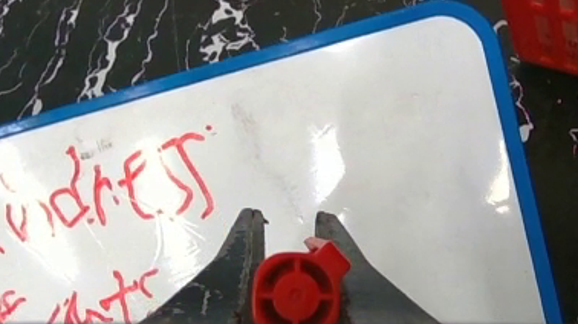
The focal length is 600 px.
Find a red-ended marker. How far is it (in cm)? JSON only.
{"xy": [298, 285], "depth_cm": 9.2}
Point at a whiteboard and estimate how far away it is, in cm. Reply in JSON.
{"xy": [77, 214], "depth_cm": 25.4}
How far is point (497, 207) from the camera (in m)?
0.217
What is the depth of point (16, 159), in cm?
25.6
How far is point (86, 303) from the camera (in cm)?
25.9
